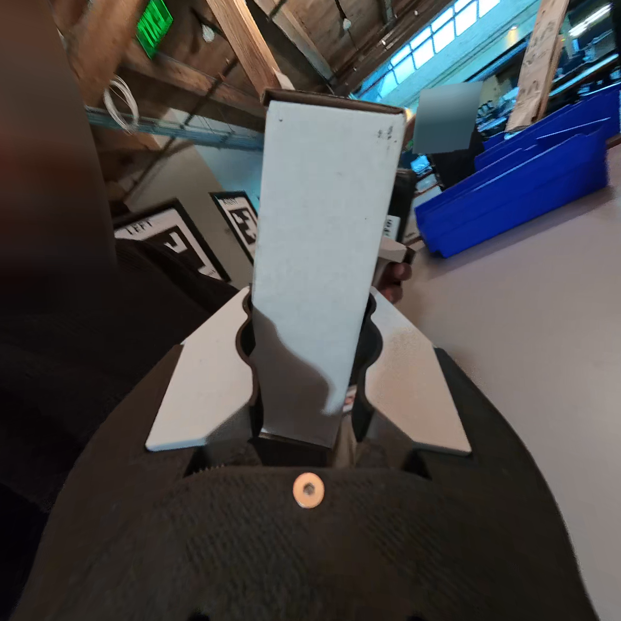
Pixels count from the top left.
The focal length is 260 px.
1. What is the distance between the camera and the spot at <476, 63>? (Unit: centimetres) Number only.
488.0
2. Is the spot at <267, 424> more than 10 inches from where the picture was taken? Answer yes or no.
No
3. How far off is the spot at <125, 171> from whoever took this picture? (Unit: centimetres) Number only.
437.2
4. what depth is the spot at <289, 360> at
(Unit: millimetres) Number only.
124
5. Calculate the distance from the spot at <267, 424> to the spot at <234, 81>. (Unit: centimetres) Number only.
545.3
